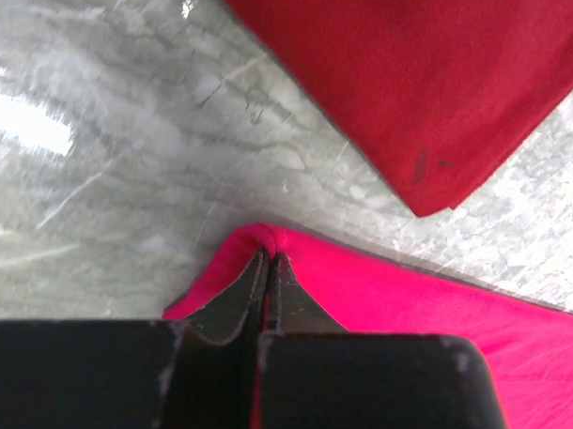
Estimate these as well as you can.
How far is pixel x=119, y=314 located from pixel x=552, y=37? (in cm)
They're about 21.2 cm apart.
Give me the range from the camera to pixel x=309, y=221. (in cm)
About 16.9 cm.
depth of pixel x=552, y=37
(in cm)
About 14.4 cm from the camera.
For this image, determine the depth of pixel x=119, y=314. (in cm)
It's about 15.9 cm away.
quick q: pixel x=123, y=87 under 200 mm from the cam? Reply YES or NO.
YES
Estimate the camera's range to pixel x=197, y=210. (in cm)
Its depth is about 14.8 cm.
